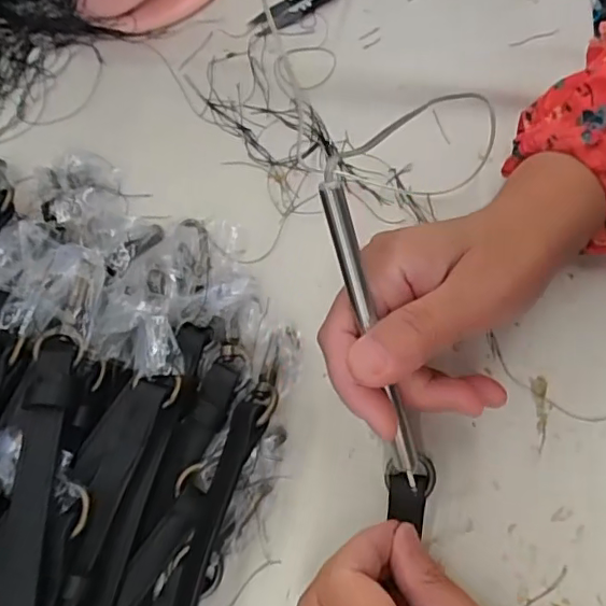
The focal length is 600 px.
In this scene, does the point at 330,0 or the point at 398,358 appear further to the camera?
the point at 330,0

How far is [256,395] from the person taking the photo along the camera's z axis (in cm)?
29.0

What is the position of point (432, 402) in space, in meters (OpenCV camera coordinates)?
(0.053, 0.040, 0.242)

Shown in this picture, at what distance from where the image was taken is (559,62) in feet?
1.21

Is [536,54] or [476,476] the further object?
[536,54]

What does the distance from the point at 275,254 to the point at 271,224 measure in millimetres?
20

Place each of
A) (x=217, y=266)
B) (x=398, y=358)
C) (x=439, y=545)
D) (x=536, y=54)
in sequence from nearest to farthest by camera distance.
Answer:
(x=398, y=358)
(x=439, y=545)
(x=217, y=266)
(x=536, y=54)

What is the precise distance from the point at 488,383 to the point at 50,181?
10.48 inches

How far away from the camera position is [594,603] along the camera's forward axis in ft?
0.83

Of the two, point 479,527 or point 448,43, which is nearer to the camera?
point 479,527

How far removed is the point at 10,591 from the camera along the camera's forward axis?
0.818ft

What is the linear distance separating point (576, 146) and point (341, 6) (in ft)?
0.72

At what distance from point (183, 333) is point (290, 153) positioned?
0.453 ft

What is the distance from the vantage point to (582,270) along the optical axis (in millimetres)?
320

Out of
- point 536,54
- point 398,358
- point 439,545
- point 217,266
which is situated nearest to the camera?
point 398,358

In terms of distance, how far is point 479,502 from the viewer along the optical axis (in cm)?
27.8

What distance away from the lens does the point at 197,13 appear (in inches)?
16.60

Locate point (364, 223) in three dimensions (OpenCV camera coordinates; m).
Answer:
(0.036, -0.047, 0.349)

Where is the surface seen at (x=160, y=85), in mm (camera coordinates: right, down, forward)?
(-92, -141, 389)

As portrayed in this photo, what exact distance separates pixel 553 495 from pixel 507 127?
0.715 ft

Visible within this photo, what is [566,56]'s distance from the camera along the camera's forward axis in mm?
370

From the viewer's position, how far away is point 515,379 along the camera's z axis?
0.971 ft

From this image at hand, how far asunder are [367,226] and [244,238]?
0.07m
